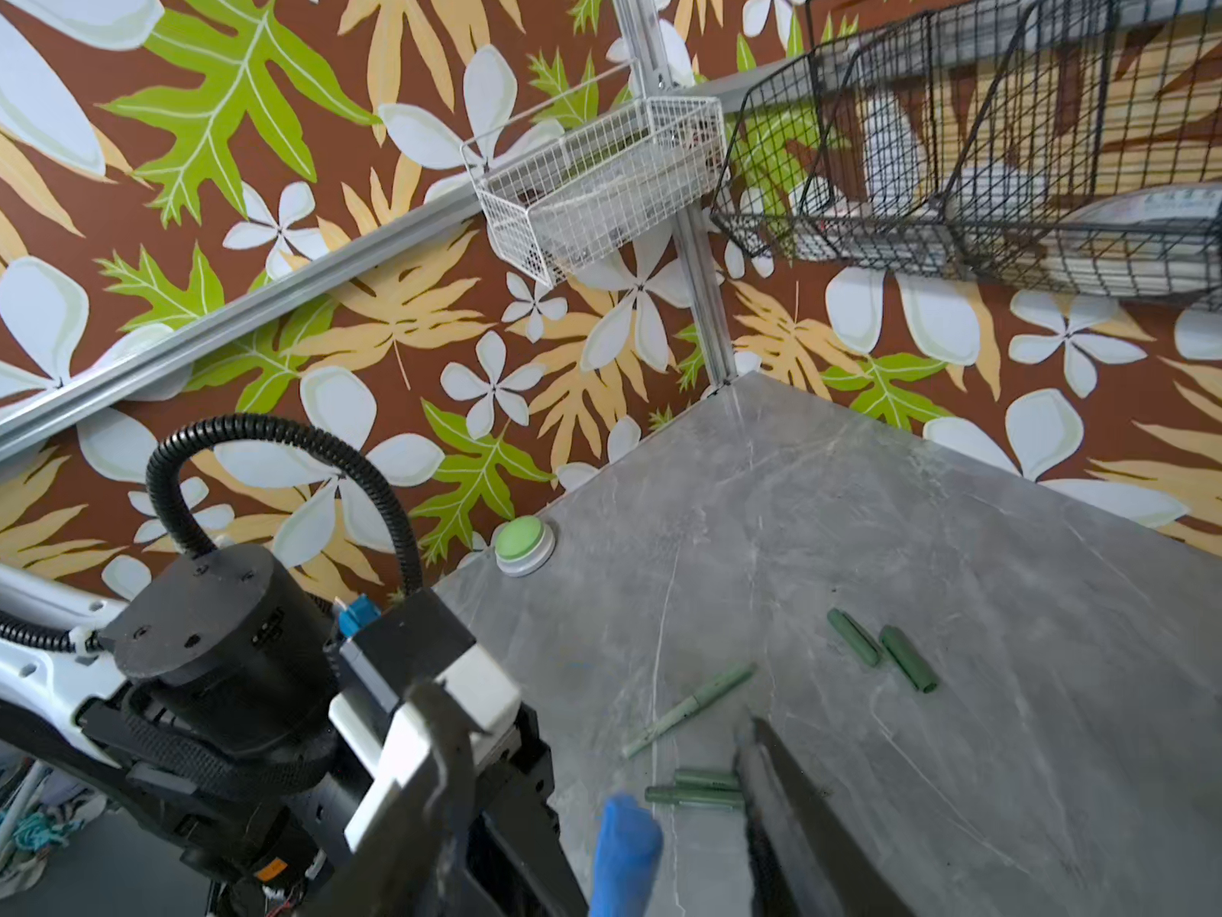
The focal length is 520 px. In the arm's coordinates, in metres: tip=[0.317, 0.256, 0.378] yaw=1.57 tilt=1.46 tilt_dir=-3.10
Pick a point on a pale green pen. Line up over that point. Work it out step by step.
Pale green pen: at (735, 676)
Where the gripper would land: (636, 818)
Gap right in the picture ≈ 0.012 m
Gap up in the picture ≈ 0.244 m
Picture right, in the arm's axes = (cos(yaw), sin(yaw)) = (cos(1.57), sin(1.57)) = (0.001, 1.000)
Picture up, in the arm's axes = (-sin(yaw), cos(yaw)) = (-1.000, 0.001)
Move = gap right × picture right + gap up × picture up = 0.012 × (0.001, 1.000) + 0.244 × (-1.000, 0.001) = (-0.244, 0.012) m
Goal = tip + move = (0.317, 0.256) + (-0.244, 0.012) = (0.073, 0.268) m
Distance to move = √((-0.244)² + 0.012²) = 0.244 m
Lined up already (within 0.02 m)? 0.244 ≥ 0.02, so no
